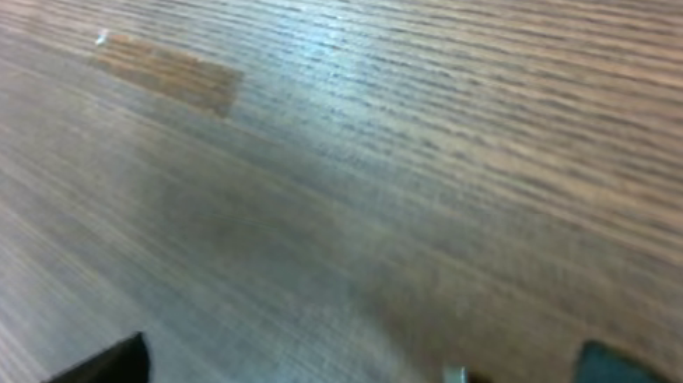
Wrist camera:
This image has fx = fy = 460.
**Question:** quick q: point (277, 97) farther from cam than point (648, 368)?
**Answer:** yes

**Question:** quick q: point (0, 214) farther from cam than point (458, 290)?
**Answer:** yes

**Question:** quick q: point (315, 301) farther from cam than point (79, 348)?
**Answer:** no

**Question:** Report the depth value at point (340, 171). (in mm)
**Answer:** 135

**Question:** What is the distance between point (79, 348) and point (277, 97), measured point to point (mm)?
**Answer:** 126

